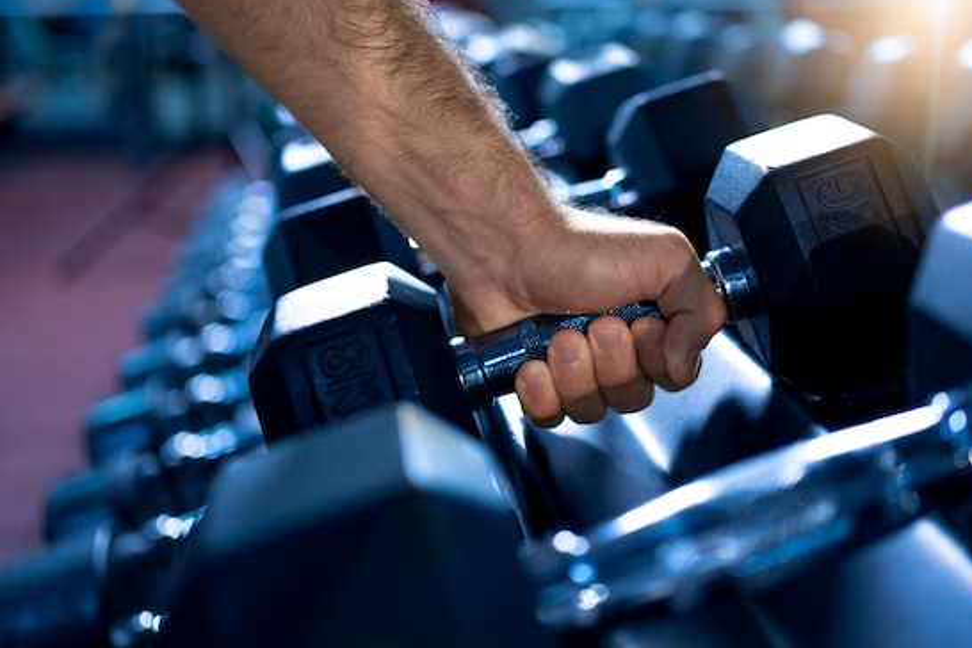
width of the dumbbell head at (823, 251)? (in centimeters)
11.3
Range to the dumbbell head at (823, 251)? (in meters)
0.663
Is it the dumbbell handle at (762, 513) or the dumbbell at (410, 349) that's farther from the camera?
dumbbell
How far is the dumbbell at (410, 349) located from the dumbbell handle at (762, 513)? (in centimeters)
20.8
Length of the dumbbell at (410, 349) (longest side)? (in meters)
0.250
